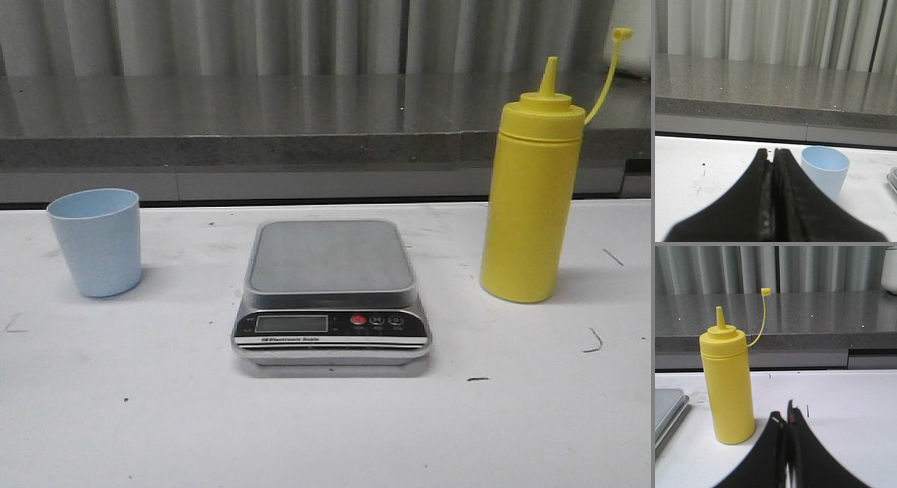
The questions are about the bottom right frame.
How far apart are the fingertips and the bottle at (727,387)?
0.230m
